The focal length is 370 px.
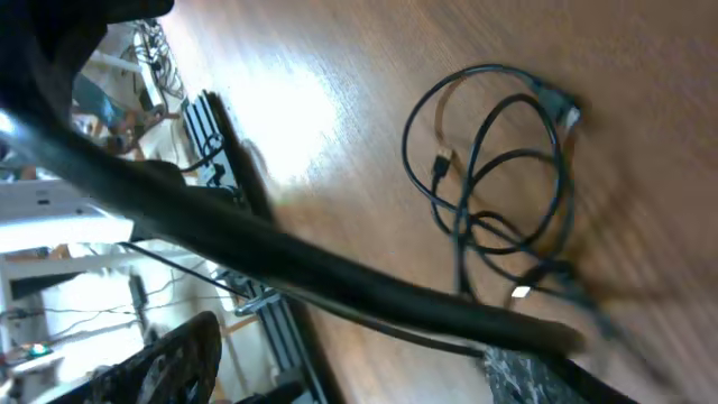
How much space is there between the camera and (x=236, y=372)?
1.72 meters

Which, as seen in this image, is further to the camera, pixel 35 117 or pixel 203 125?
pixel 203 125

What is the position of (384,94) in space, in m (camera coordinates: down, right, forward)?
(-0.118, 0.032, 0.408)

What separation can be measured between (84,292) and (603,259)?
2.95 m

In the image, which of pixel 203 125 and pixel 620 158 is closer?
pixel 620 158

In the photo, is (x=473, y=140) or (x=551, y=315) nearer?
(x=551, y=315)

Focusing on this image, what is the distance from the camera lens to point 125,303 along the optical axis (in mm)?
2208

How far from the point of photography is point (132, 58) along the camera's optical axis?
6.813 ft

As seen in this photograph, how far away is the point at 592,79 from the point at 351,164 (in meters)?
0.25

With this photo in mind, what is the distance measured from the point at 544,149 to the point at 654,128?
0.249 ft

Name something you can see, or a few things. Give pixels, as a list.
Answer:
- thin cable strand (421, 338)

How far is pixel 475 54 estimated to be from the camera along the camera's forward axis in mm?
352

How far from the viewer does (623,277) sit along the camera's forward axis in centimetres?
28.1

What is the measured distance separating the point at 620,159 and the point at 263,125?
41.9cm

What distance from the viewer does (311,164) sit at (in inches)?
18.27

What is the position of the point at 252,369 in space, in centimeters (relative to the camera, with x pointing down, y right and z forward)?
(77.2, -46.9, 165.6)

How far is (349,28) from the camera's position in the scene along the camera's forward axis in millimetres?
437

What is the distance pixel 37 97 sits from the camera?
0.199ft
